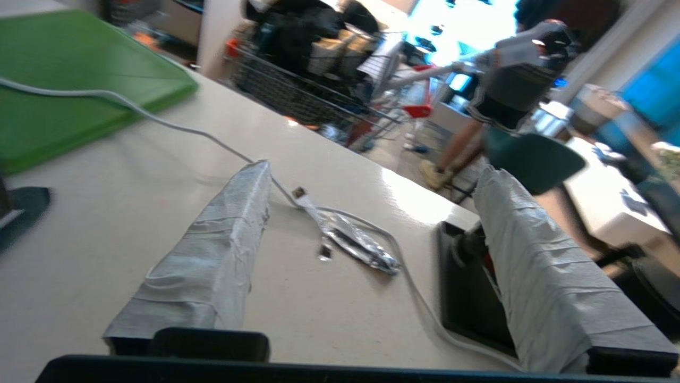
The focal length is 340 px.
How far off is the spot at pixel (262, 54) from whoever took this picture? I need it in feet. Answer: 3.9 ft.
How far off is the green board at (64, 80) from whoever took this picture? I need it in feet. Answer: 1.9 ft.
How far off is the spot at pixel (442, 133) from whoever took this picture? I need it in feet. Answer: 7.5 ft.
